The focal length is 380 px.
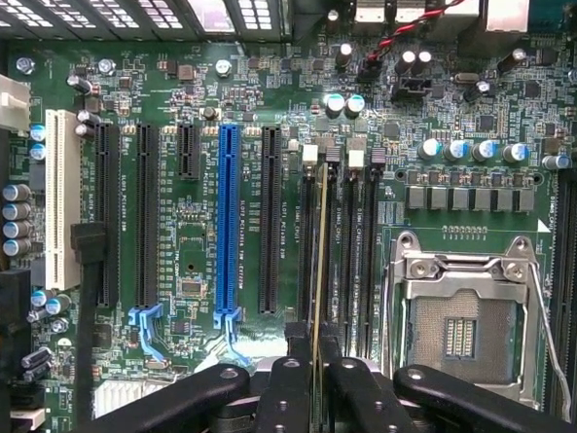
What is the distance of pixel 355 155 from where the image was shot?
0.170 meters

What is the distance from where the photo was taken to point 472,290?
0.187 m

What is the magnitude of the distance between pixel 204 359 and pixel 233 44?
0.160 metres

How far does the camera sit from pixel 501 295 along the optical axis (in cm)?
18.4

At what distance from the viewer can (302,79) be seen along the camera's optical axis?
7.45 inches

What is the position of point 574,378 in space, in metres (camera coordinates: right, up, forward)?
(0.141, -0.080, 0.188)

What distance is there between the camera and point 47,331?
0.199m

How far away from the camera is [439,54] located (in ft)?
0.612

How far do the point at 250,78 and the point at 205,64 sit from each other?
2.4 cm

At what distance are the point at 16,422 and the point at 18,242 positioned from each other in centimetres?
9.2

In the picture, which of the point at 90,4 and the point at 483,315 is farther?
the point at 483,315

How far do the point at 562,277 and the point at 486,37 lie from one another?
0.119 m

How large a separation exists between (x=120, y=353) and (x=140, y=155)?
0.340ft

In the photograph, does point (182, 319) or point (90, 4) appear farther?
point (182, 319)

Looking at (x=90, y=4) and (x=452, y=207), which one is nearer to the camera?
(x=90, y=4)

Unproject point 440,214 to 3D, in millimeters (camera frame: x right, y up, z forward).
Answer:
(75, 1, 189)

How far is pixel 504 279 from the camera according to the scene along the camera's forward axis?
18.7cm

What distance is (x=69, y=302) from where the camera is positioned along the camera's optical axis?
197 millimetres

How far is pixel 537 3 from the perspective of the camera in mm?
173

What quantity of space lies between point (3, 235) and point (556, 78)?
0.286 meters

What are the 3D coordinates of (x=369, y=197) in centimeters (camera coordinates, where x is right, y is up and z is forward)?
(4.0, 1.0, 18.8)
